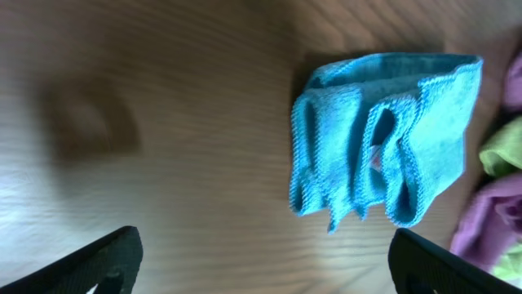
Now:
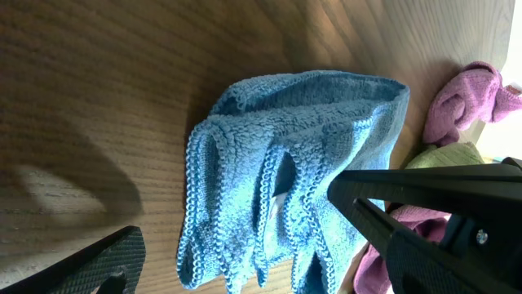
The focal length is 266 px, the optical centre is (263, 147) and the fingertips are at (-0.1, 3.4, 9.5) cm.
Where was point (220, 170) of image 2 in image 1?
[317, 126]
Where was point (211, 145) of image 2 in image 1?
[309, 110]
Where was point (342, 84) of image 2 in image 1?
[397, 63]
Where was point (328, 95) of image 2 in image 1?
[386, 73]
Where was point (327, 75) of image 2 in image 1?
[383, 56]
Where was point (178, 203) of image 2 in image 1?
[286, 156]
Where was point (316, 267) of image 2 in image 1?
[405, 193]
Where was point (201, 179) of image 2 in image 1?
[303, 134]
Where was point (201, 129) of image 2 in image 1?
[300, 99]
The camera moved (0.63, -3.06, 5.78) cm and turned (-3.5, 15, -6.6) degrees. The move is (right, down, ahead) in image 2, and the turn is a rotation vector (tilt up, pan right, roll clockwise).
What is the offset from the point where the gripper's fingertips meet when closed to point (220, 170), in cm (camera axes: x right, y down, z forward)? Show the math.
Same point in image 1: (317, 126)
Lens distortion: small
Without the rotation = (317, 126) rotated by (3.5, -15, 6.6) degrees = (250, 112)
Shift in y = 112 - 170 = -58 px
Pixels from centre = 112 - 147 = -35 px
Depth = (focal length × move down - pixels from centre × move ahead) / shift = (266 × (-3.06) - (-35) × 5.78) / (-58) = (-813.96 - (-202.3)) / (-58) = -611.66 / (-58) = 10.5 cm
Right of the camera = (x - centre x) × depth / focal length = (220 - 263) × 10.5 / 266 = -1.7 cm
Down from the camera = (y - centre y) × depth / focal length = (170 - 147) × 10.5 / 266 = 0.9 cm
Offset = (right, down, depth) - fingertips = (-1.7, 0.9, 10.5) - (-0.1, 3.4, 9.5) = (-1.6, -2.5, 1.0) cm
Would closing now pinch that exact spot? no
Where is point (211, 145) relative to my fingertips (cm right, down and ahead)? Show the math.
Same point in image 1: (309, 110)
Lens distortion: small
Without the rotation = (309, 110) rotated by (3.5, -15, 6.6) degrees = (244, 95)
Shift in y = 95 - 145 = -50 px
Pixels from centre = 95 - 147 = -52 px
Depth = (focal length × move down - pixels from centre × move ahead) / shift = (266 × (-3.06) - (-52) × 5.78) / (-50) = (-813.96 - (-300.56)) / (-50) = -513.4 / (-50) = 10.3 cm
Right of the camera = (x - centre x) × depth / focal length = (211 - 263) × 10.3 / 266 = -2.0 cm
Down from the camera = (y - centre y) × depth / focal length = (145 - 147) × 10.3 / 266 = -0.1 cm
Offset = (right, down, depth) - fingertips = (-2.0, -0.1, 10.3) - (-0.1, 3.4, 9.5) = (-1.9, -3.5, 0.8) cm
Would closing now pinch that exact spot? no
